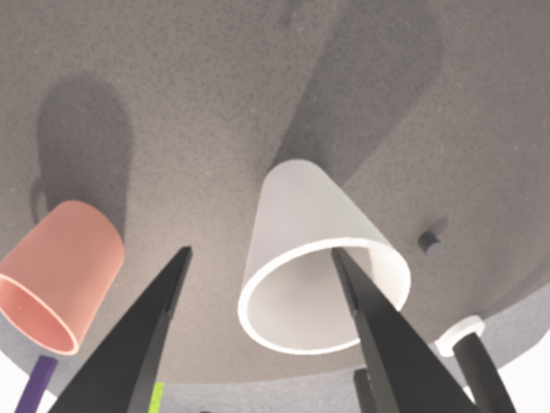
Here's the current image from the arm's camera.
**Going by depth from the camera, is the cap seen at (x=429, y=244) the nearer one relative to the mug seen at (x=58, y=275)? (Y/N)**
N

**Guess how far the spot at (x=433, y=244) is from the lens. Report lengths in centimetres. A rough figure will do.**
22 centimetres

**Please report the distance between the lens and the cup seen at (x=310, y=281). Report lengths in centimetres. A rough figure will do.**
16 centimetres

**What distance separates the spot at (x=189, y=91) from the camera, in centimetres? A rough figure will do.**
16 centimetres

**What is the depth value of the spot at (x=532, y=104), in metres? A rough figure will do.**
0.17 metres

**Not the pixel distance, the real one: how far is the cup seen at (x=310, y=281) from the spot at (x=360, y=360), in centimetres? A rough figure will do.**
29 centimetres

